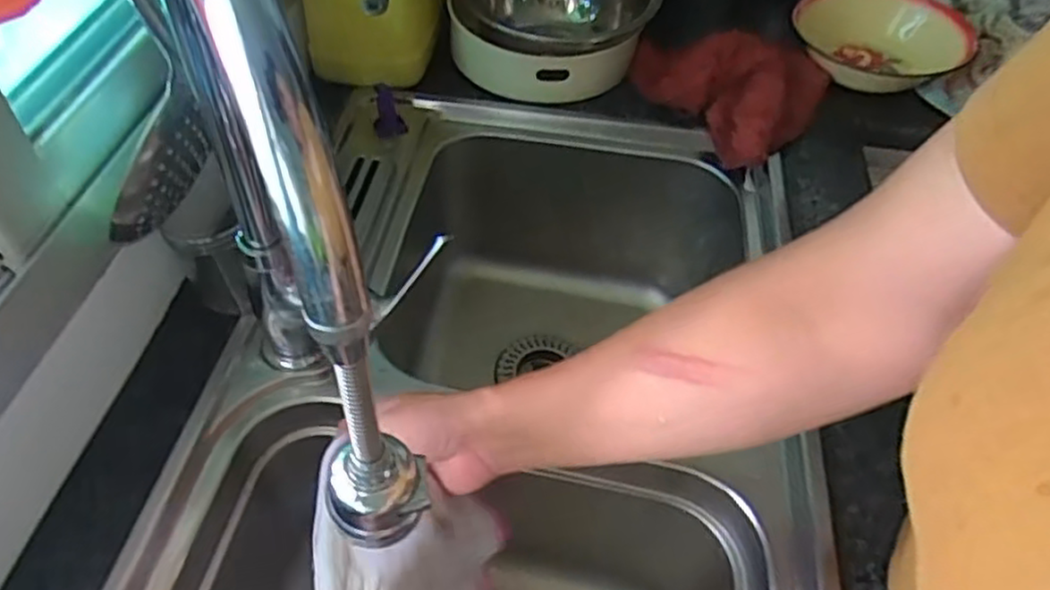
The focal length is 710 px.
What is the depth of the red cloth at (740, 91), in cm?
72.6
